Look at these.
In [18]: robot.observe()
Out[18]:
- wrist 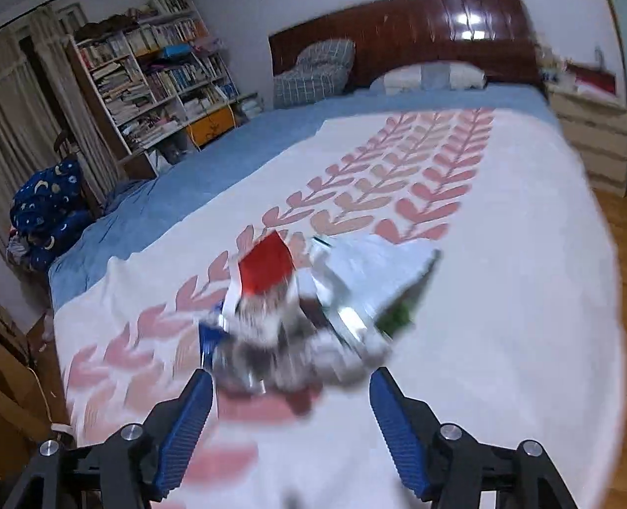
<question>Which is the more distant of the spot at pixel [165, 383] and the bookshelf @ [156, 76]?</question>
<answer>The bookshelf @ [156, 76].</answer>
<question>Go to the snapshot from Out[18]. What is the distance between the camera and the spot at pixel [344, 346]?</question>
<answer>8.7 inches.</answer>
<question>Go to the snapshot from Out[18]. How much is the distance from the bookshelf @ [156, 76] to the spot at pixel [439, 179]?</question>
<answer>101.7 inches.</answer>
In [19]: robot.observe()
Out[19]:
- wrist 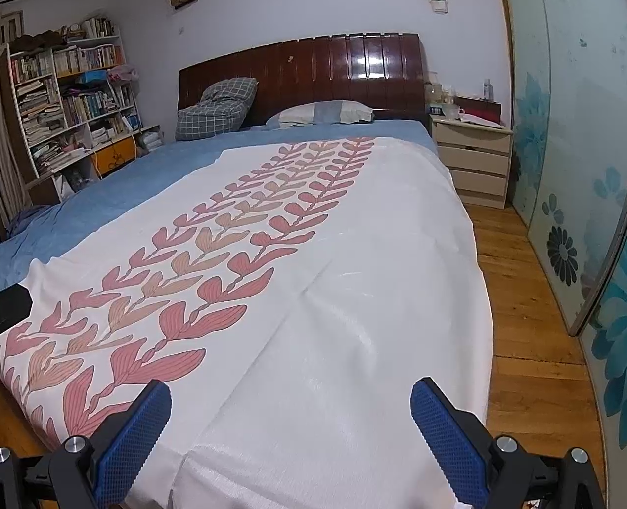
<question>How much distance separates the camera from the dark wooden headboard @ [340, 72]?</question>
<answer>71.2 inches.</answer>
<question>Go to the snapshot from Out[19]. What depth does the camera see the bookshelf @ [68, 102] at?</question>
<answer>66.7 inches.</answer>
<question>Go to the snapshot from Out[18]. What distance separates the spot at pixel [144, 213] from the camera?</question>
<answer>39.8 inches.</answer>
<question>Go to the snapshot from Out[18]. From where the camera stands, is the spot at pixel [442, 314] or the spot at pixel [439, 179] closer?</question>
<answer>The spot at pixel [442, 314].</answer>
